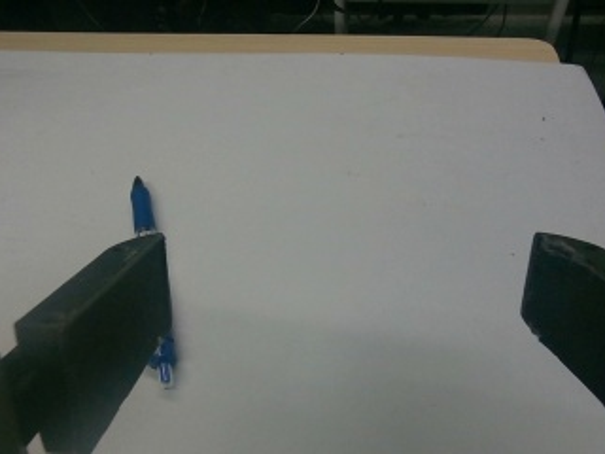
**Question:** Camera-to-pen near (x=142, y=207) range?
**Answer:** 0.247 metres

**Question:** Camera-to-surface at (x=329, y=254) range?
**Answer:** 0.220 metres

**Question:** Given the surface at (x=165, y=150) and the surface at (x=106, y=82), return the one closer to the camera.
**Answer:** the surface at (x=165, y=150)

**Question:** Give the 3D distance separating the surface at (x=0, y=335) and the pen near (x=142, y=207).
**Answer:** 0.096 metres

**Question:** From the camera's point of view, is the surface at (x=0, y=335) or the surface at (x=191, y=29) farther away?
**Answer:** the surface at (x=191, y=29)

**Question:** In this picture, how far from the camera is the surface at (x=343, y=44)?
**Answer:** 0.425 metres

**Question:** The surface at (x=568, y=331) is less than 0.13 metres from camera, true?
**Answer:** yes

